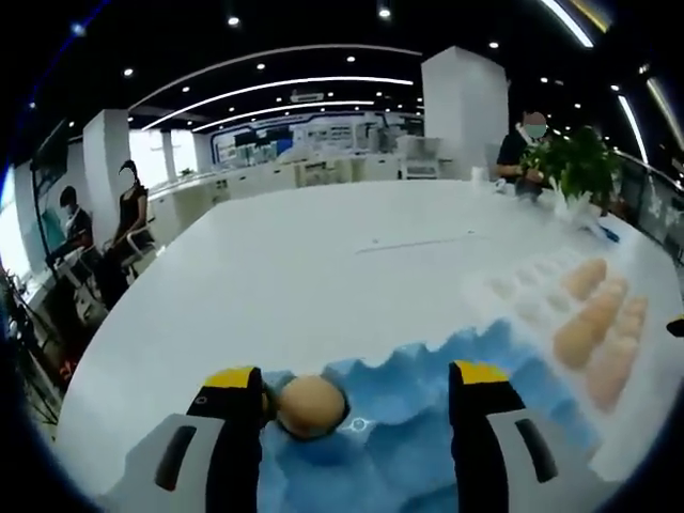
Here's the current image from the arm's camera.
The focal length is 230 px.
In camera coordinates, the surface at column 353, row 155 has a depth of 2574 mm.
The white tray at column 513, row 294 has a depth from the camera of 188 mm.
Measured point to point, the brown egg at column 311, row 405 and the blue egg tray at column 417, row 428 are 59 mm apart.
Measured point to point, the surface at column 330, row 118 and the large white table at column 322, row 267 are 5999 mm apart.
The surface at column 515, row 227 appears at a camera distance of 439 mm.
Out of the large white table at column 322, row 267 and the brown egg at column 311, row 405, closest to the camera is the brown egg.
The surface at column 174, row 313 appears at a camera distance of 234 mm.
